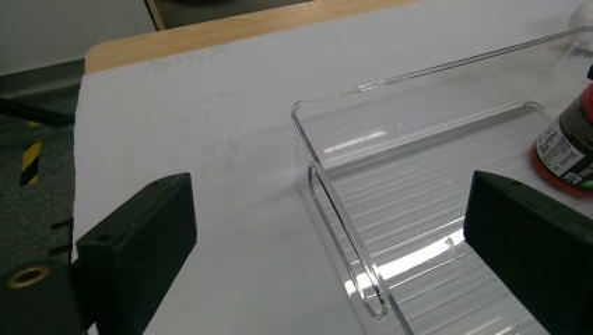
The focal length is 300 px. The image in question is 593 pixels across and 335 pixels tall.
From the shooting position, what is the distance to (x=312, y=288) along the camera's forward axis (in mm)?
196

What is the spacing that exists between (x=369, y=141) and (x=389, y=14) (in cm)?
22.9

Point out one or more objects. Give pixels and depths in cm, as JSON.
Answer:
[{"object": "counter", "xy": [210, 119], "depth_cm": 28.7}]

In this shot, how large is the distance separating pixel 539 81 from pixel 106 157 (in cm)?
42.0

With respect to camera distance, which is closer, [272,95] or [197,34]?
[272,95]

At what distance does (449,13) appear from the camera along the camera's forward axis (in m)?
0.400

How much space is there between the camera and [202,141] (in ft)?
0.888

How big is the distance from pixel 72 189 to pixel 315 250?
101.6 centimetres

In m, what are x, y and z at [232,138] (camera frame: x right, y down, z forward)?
(-0.058, -0.026, 0.273)

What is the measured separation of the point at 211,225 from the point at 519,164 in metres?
0.255

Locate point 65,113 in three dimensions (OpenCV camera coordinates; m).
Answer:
(-0.863, -0.201, 1.119)

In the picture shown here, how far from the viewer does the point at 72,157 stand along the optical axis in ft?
3.312

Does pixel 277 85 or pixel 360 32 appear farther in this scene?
pixel 360 32

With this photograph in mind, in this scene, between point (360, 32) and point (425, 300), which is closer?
point (425, 300)

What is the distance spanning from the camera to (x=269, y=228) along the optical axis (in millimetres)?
221

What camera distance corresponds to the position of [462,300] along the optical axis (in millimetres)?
190

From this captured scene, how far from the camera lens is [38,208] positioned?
898 millimetres

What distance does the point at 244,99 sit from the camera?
302 mm
